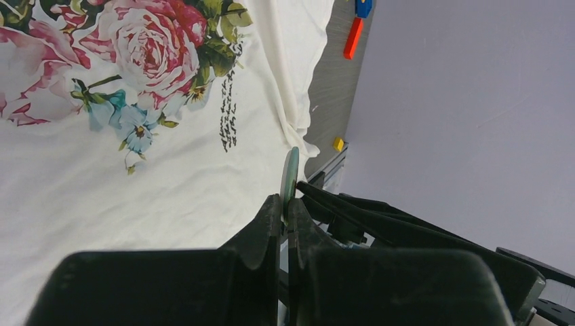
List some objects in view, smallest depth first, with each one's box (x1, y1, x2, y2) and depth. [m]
white floral cloth: [0, 0, 333, 325], 0.198 m
orange block: [344, 17, 363, 60], 0.579 m
yellow block: [333, 137, 344, 152], 0.732 m

